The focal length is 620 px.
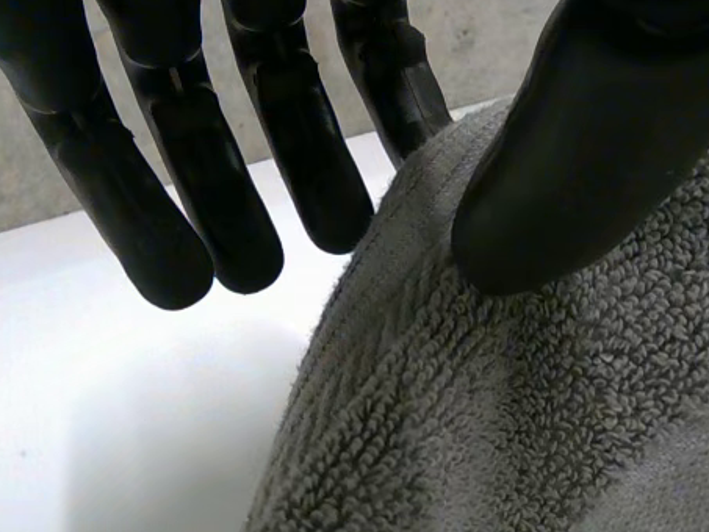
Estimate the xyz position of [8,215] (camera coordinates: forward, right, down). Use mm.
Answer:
(551, -313, -46)

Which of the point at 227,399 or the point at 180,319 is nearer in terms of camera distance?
the point at 227,399

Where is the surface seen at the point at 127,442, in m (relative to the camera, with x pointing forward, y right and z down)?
(0.234, -0.088, 0.069)

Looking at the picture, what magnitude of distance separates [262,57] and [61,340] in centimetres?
23.8

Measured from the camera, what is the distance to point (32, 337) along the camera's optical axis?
331 millimetres

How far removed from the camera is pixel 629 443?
10.0 centimetres

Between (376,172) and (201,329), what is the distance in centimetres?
26.5

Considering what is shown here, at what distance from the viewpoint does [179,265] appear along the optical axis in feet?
0.426

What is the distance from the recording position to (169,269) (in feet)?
0.424

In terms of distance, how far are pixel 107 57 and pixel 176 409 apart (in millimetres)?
405

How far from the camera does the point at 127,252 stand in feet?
0.418

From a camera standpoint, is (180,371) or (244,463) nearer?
(244,463)

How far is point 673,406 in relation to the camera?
9.9cm

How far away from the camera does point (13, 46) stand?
0.108m

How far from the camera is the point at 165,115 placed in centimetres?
14.1

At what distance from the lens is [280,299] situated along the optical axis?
0.331m

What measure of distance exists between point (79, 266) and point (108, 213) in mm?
334

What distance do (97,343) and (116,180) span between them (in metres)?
0.213

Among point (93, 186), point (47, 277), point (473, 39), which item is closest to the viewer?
point (93, 186)

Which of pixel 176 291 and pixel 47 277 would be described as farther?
pixel 47 277

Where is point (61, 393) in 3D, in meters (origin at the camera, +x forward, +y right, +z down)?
(0.272, -0.132, 0.058)

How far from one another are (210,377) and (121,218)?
6.17 inches

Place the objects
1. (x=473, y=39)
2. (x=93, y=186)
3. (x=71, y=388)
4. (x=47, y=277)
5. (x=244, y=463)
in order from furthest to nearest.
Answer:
(x=473, y=39) > (x=47, y=277) > (x=71, y=388) > (x=244, y=463) > (x=93, y=186)
